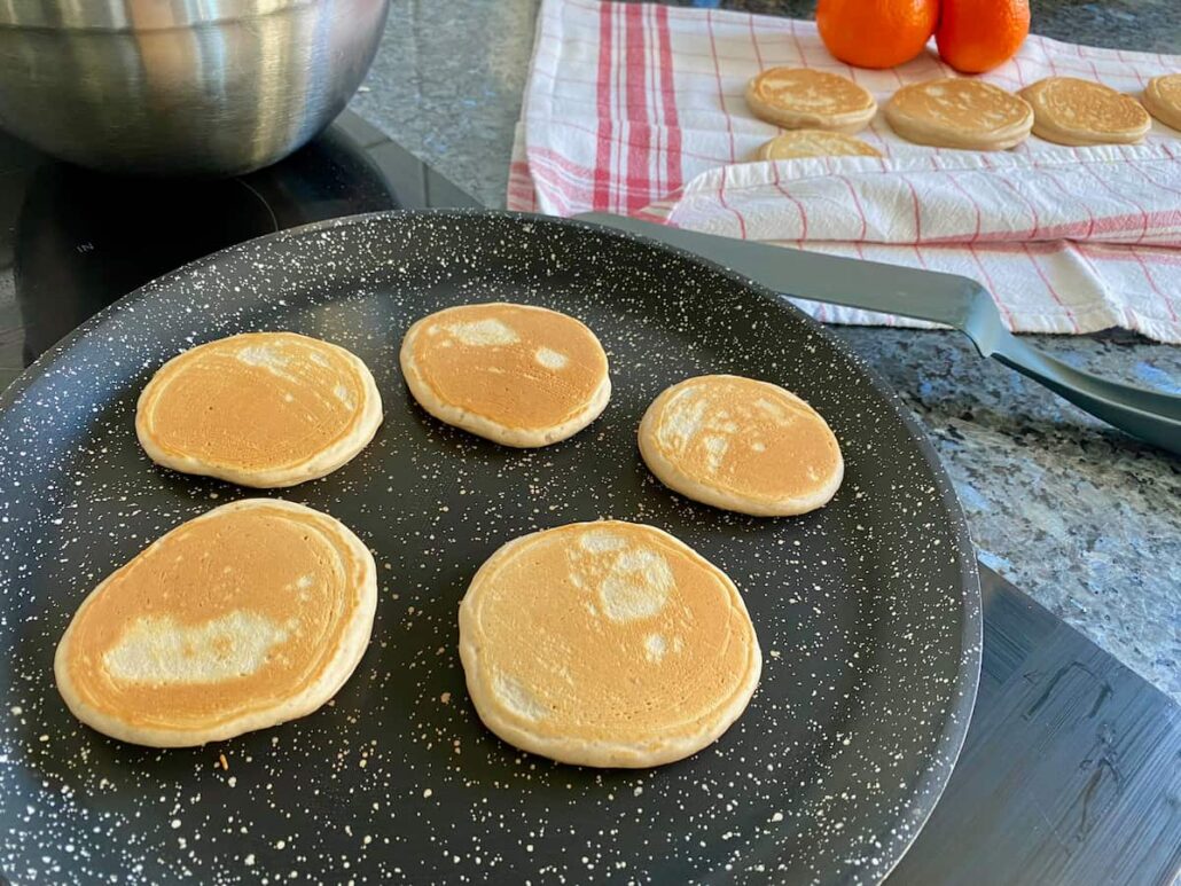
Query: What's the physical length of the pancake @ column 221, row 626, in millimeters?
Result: About 85 millimeters.
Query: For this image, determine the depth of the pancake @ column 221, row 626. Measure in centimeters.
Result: About 30.7 centimeters.
